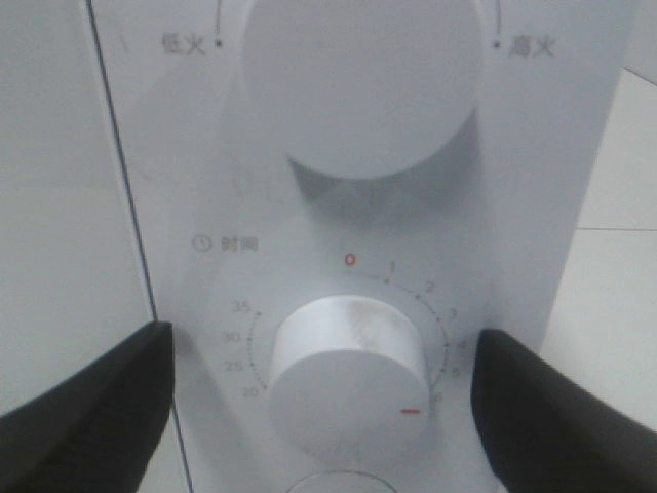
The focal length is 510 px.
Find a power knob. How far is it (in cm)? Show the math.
Location: (360, 82)
Edge pixels: (246, 89), (475, 89)
Apparent size = 475 - 246 = 229 px
Actual size ≈ 3.5 cm
Distance = focal length * actual size / apparent size = 510 * 3.5 / 229 = 7.8 cm
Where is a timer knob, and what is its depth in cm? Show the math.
Location: (343, 370)
Edge pixels: (270, 373), (426, 373)
Apparent size = 426 - 270 = 156 px
Actual size ≈ 3.4 cm
Distance = focal length * actual size / apparent size = 510 * 3.4 / 156 = 11.1 cm
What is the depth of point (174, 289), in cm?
11.9
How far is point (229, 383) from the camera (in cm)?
13.3
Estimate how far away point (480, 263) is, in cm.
11.2
